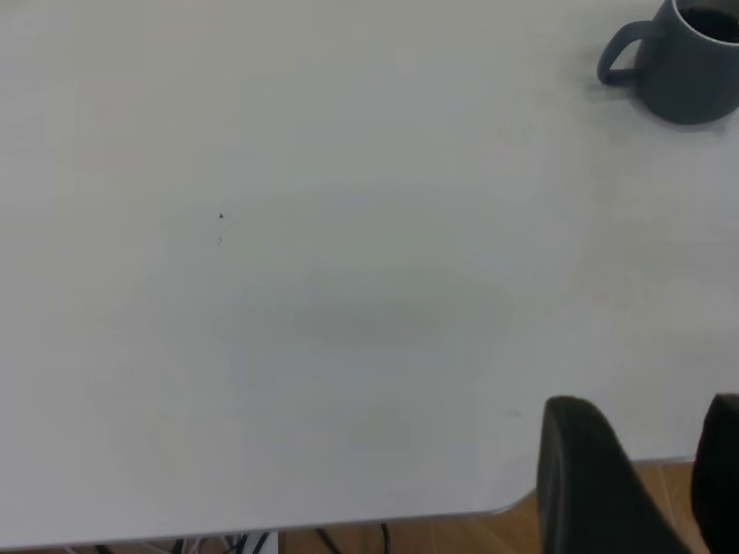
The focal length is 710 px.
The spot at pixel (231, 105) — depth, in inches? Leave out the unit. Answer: 23.2
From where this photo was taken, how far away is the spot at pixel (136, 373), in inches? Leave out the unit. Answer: 19.4
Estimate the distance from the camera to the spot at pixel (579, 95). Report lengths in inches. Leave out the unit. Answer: 23.0
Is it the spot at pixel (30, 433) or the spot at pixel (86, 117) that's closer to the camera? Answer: spot at pixel (30, 433)
